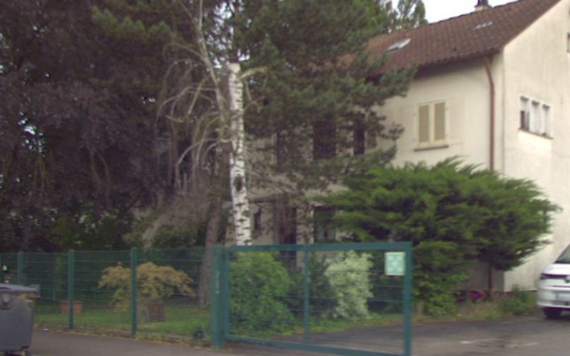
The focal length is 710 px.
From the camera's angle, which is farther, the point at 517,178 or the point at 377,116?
the point at 377,116

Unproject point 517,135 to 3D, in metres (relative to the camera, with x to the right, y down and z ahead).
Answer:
(6.38, -1.13, 19.13)

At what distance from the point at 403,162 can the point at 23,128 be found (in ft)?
31.0

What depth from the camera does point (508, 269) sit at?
643 inches

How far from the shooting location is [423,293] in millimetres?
15313

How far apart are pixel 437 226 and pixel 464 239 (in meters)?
0.67

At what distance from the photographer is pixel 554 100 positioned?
20976 millimetres

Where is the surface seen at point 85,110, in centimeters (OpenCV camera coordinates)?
(-469, -153, 1747)

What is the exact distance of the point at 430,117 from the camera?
20382 mm

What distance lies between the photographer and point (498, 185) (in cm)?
1552

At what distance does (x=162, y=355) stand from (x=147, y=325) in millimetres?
3845

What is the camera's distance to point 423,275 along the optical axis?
48.1ft

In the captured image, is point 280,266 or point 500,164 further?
point 500,164

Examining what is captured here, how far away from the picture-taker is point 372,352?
10716 millimetres

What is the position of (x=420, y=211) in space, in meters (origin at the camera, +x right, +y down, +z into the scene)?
(2.96, 0.72, 15.10)

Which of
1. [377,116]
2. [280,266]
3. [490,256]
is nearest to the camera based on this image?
[280,266]

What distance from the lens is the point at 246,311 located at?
41.7 ft

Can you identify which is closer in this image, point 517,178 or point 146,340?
point 146,340

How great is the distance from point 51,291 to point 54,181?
493cm

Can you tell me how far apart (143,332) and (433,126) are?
10.3m

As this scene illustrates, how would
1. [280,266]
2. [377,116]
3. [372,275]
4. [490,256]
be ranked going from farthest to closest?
[377,116] > [490,256] > [372,275] > [280,266]

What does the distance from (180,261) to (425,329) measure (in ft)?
50.9

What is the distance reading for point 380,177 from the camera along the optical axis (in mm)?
15756
